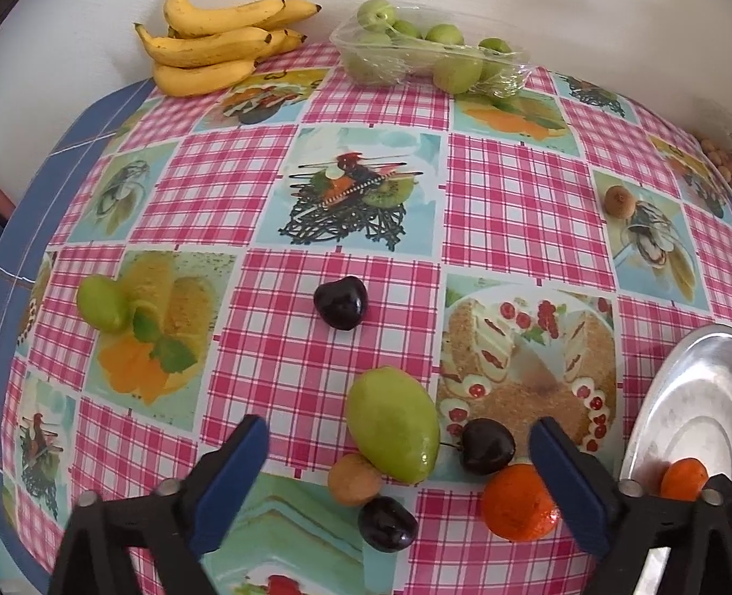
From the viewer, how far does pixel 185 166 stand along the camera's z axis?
0.249m

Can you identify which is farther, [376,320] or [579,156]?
[579,156]

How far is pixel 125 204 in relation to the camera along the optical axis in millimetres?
242

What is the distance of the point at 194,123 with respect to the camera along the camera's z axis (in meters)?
0.277

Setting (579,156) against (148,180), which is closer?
(579,156)

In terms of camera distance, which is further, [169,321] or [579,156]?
[579,156]

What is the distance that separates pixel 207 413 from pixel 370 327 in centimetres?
10.6

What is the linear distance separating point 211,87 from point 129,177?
13.9cm

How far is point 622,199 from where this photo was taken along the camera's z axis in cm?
18.2

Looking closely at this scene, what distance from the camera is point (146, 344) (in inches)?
7.27

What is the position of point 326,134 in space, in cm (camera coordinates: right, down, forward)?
(-3.4, -13.2, 24.4)

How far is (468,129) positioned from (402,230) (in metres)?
0.120

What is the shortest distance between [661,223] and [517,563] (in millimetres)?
284

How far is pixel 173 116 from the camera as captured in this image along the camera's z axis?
0.297m

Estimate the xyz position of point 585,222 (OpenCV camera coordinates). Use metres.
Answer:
(0.158, -0.058, 0.199)

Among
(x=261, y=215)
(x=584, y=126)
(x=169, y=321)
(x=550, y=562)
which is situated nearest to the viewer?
(x=550, y=562)

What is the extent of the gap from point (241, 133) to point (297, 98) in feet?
0.211

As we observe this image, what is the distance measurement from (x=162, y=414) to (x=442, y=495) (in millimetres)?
167

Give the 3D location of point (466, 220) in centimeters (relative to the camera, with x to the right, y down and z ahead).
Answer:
(6.4, -5.1, 20.4)

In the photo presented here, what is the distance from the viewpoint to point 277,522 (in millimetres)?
138

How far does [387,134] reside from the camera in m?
0.238

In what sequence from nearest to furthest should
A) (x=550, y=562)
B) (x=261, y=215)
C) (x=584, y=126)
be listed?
1. (x=550, y=562)
2. (x=261, y=215)
3. (x=584, y=126)

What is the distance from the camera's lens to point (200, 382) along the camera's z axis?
172 mm
